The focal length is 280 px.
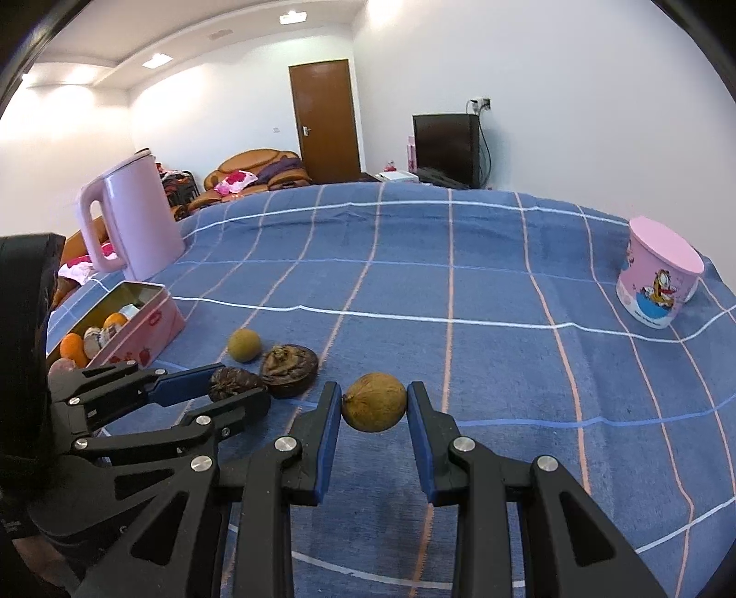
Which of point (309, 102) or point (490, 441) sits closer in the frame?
point (490, 441)

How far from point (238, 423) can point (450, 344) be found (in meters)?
0.150

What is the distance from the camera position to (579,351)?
0.172 m

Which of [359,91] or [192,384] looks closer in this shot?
[192,384]

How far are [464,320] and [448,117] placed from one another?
5.381 ft

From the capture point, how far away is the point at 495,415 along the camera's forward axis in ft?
0.486

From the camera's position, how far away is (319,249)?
13.31 inches

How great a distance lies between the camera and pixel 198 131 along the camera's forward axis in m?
2.861

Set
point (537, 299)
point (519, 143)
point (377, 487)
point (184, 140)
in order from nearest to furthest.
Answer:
point (377, 487) < point (537, 299) < point (519, 143) < point (184, 140)

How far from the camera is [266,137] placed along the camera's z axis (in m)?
3.284

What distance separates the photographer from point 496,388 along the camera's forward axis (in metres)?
0.164

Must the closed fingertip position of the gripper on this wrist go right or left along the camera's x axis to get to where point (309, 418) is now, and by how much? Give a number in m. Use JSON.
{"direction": "left", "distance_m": 0.022}

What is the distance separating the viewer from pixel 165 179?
271.5cm

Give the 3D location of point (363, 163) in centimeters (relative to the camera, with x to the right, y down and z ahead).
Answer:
(-12.2, -241.5, 399.0)

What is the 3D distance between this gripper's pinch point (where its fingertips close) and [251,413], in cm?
6.7

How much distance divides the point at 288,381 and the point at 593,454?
194mm

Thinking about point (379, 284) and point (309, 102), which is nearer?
point (379, 284)

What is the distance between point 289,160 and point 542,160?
3.044 m

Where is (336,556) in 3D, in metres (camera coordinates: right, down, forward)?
(-0.017, 0.114, 0.097)

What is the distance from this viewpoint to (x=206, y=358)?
21.2 centimetres

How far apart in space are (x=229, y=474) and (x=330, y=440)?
0.118ft

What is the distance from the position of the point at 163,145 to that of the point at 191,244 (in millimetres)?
4321

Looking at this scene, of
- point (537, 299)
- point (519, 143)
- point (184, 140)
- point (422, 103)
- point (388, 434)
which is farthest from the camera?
point (184, 140)

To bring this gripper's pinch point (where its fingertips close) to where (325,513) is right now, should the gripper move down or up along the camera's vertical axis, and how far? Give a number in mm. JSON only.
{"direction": "down", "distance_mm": 63}

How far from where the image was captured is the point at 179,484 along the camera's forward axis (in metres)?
0.050

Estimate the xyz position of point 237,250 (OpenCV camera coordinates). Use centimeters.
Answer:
(-19.8, -9.8, 37.7)

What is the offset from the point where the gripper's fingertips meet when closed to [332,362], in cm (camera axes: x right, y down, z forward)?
(-2.9, -0.3, 7.0)
